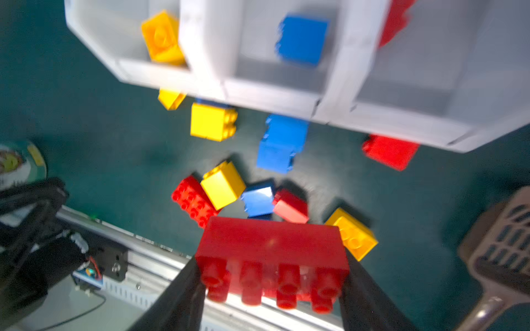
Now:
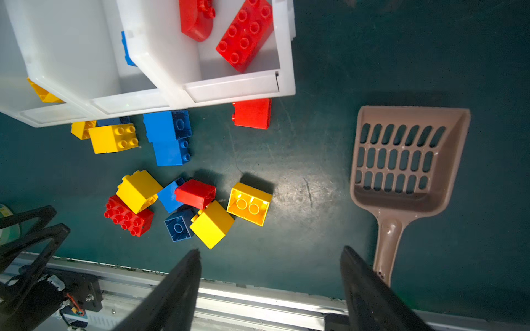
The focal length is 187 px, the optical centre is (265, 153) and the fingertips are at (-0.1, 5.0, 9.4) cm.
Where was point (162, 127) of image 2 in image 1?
[291, 133]
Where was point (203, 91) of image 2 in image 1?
[367, 116]
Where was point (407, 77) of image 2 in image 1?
out of view
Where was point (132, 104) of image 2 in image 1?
[268, 98]
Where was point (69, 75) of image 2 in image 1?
[215, 46]
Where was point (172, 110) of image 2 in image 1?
[309, 119]
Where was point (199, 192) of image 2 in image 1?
[301, 209]
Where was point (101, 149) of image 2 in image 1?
[202, 131]
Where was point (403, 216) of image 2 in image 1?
[514, 296]
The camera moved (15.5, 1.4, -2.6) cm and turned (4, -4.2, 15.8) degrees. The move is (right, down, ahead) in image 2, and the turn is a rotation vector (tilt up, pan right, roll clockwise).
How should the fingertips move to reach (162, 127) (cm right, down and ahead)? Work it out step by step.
In image 1: (291, 133)
Lens distortion: small
Without the rotation = (291, 133) rotated by (-4, 4.2, -15.8) degrees = (300, 138)
Disparity in x = 300 − 162 = 138 px
Pixels from centre = 300 − 265 = 35 px
Depth = (focal length × move right − pixels from centre × move ahead) ÷ disparity = (187 × 15.5 − 35 × (-2.6)) ÷ 138 = (2898.5 − (-91)) ÷ 138 = 2989.5 ÷ 138 = 21.7 cm
Right of the camera ≈ -12.0 cm
Down from the camera ≈ -2.8 cm
Offset = (right, down, depth) − fingertips = (-12.0, -2.8, 21.7) − (-0.1, 5.0, 9.4) = (-11.9, -7.8, 12.3) cm
Between the fingers? no
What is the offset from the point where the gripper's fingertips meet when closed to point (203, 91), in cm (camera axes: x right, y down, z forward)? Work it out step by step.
In image 1: (367, 116)
Lens distortion: small
Without the rotation = (367, 116) rotated by (-4, 4.2, -15.8) degrees = (371, 99)
Disparity in x = 371 − 203 = 168 px
Pixels from centre = 371 − 265 = 106 px
Depth = (focal length × move right − pixels from centre × move ahead) ÷ disparity = (187 × 15.5 − 106 × (-2.6)) ÷ 168 = (2898.5 − (-275.6)) ÷ 168 = 3174.1 ÷ 168 = 18.9 cm
Right of the camera ≈ -6.3 cm
Down from the camera ≈ -5.8 cm
Offset = (right, down, depth) − fingertips = (-6.3, -5.8, 18.9) − (-0.1, 5.0, 9.4) = (-6.2, -10.8, 9.5) cm
Between the fingers? no
